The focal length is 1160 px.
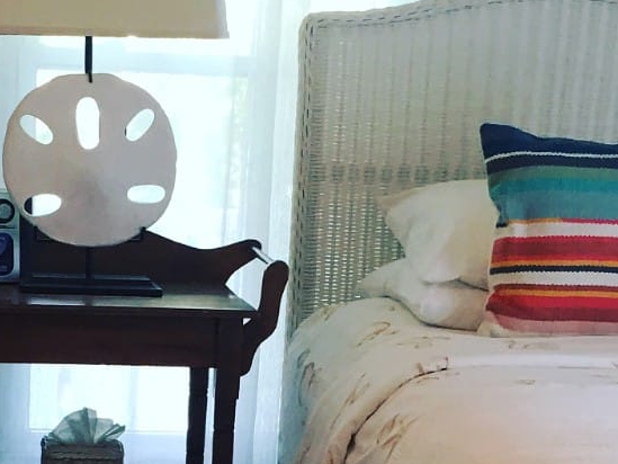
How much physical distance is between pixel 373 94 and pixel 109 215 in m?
0.65

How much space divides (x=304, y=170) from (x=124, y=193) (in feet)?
1.49

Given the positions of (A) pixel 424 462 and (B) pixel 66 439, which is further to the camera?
(B) pixel 66 439

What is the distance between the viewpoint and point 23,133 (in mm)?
1919

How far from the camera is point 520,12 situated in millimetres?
2406

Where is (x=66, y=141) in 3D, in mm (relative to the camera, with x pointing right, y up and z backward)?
(-407, 153, -1922)

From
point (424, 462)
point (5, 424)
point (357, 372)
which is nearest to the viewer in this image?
point (424, 462)

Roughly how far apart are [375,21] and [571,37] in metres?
0.42

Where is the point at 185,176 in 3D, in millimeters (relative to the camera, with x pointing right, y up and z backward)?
(-244, 110, -2284)

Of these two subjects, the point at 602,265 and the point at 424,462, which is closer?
the point at 424,462

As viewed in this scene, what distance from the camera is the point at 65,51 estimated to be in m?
2.20

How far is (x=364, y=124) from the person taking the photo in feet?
7.66

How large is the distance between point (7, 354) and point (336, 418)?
20.8 inches

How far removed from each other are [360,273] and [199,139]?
419 millimetres

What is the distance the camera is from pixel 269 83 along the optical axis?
2.26 m

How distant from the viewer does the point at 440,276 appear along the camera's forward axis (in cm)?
205

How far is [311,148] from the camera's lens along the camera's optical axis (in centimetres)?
229

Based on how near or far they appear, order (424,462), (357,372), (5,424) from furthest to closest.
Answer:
1. (5,424)
2. (357,372)
3. (424,462)

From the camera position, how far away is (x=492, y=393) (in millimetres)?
1629

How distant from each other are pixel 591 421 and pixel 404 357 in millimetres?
363

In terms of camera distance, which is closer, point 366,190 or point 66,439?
point 66,439

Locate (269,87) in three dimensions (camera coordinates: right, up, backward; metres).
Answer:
(-0.08, 0.28, -2.26)

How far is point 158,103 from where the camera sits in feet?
6.58
